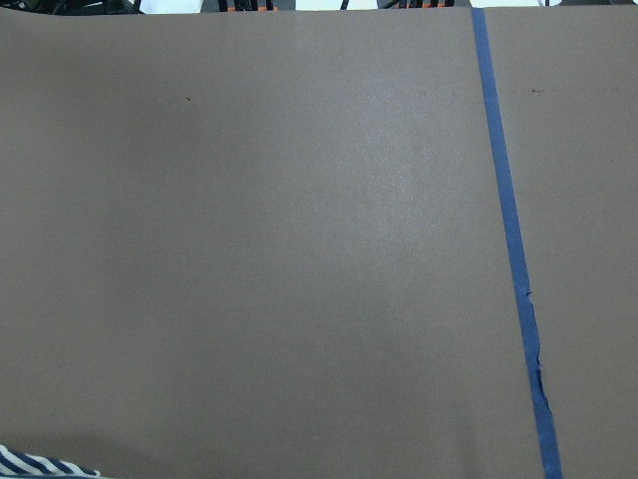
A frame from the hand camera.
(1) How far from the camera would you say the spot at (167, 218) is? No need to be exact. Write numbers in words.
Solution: two hundred ninety-nine millimetres
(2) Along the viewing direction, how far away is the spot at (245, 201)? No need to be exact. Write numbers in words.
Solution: three hundred four millimetres
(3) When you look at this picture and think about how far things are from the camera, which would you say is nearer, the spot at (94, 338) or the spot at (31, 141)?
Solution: the spot at (94, 338)
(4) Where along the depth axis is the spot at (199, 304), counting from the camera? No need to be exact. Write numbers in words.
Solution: two hundred eighty-one millimetres
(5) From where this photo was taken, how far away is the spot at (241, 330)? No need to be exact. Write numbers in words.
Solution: two hundred seventy-six millimetres
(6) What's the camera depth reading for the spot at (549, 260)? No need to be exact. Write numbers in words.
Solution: two hundred ninety-two millimetres
